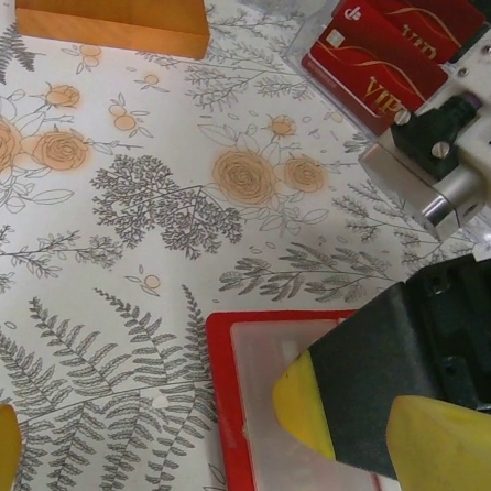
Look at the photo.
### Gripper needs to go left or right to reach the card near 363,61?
Right!

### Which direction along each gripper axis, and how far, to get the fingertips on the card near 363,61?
Right: 11.3 cm, up: 7.0 cm and forward: 25.5 cm

